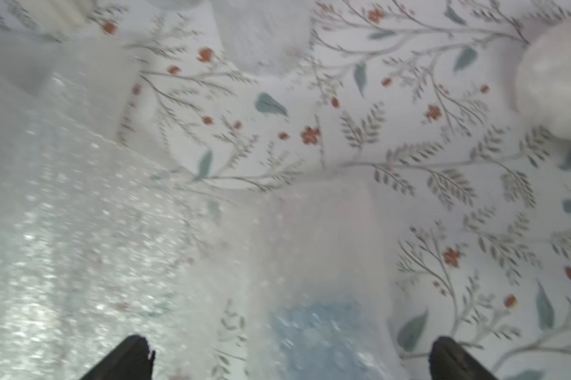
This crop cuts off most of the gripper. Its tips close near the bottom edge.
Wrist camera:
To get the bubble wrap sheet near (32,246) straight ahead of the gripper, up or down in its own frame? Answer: Down
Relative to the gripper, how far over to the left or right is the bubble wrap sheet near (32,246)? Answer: Left by 21.2 cm
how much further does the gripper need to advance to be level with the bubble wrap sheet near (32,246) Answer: 14.0 cm
